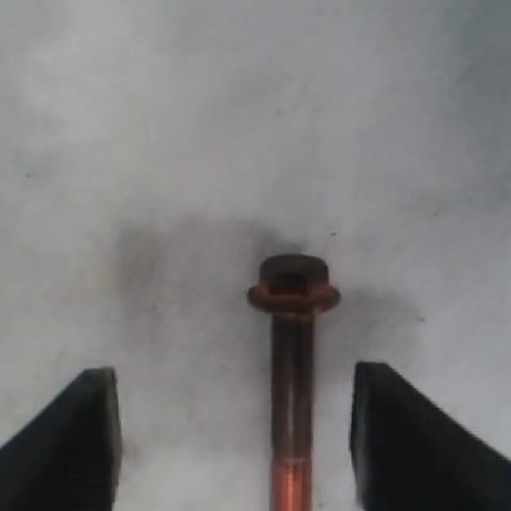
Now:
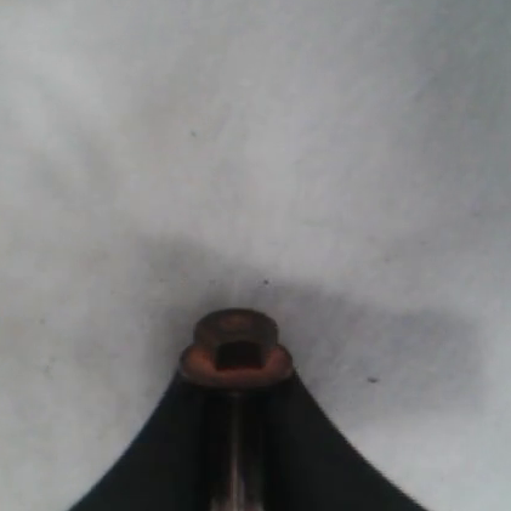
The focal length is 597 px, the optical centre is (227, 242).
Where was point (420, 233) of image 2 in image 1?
[460, 195]
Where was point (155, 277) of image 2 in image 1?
[244, 227]
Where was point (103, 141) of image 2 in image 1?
[207, 117]
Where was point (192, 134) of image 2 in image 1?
[276, 112]
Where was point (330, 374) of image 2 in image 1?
[385, 313]
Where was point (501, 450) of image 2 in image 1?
out of view
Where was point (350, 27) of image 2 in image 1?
[403, 29]
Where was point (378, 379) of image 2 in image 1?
[424, 318]
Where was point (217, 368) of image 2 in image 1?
moved
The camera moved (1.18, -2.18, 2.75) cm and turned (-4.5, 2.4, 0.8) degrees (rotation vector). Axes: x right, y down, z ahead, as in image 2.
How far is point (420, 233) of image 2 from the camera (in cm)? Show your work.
Same point in image 1: (460, 195)
Lens distortion: small
Corrected for the turn = (460, 195) rotated by (4.5, -2.4, -0.8) degrees = (433, 145)
Parallax in y = 145 − 233 = -88 px
Pixels from centre = 145 − 242 = -97 px
Depth = (focal length × move down − pixels from centre × move ahead) ÷ parallax = (597 × (-2.18) − (-97) × 2.75) ÷ (-88) = (-1301.46 − (-266.75)) ÷ (-88) = -1034.71 ÷ (-88) = 11.8 cm
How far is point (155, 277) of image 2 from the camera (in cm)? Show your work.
Same point in image 1: (244, 227)
Lens distortion: small
Corrected for the turn = (244, 227) rotated by (4.5, -2.4, -0.8) degrees = (218, 180)
Parallax in y = 180 − 277 = -97 px
Pixels from centre = 180 − 242 = -62 px
Depth = (focal length × move down − pixels from centre × move ahead) ÷ parallax = (597 × (-2.18) − (-62) × 2.75) ÷ (-97) = (-1301.46 − (-170.5)) ÷ (-97) = -1130.96 ÷ (-97) = 11.7 cm
